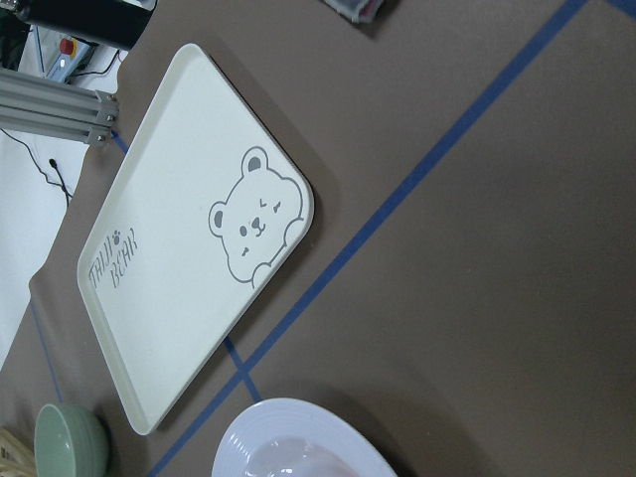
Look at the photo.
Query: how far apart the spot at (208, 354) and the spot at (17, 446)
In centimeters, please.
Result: 58.6
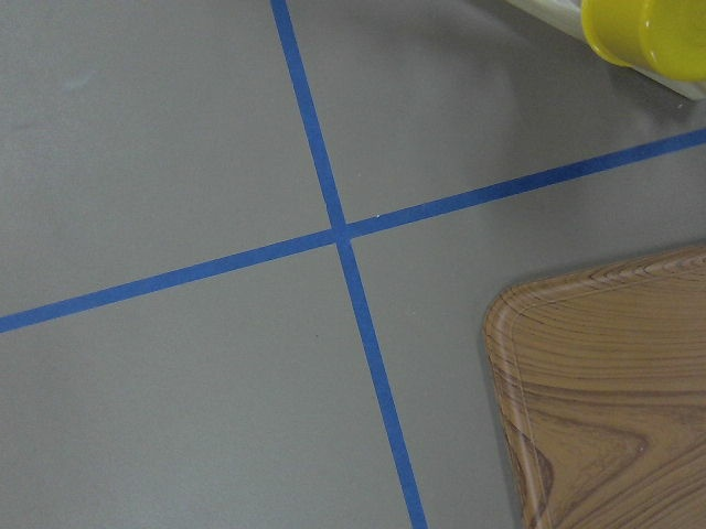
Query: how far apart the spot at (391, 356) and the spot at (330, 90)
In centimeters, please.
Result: 18.0
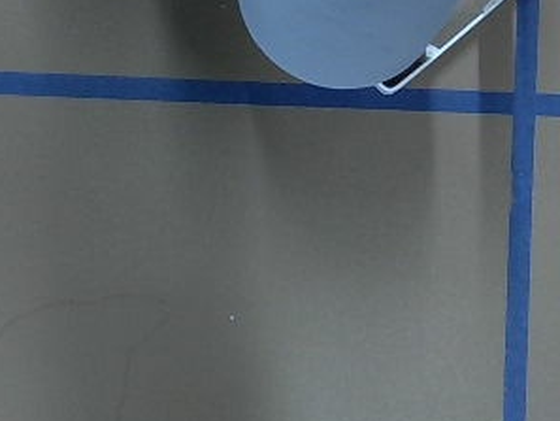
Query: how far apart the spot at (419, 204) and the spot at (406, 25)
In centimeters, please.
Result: 13.9
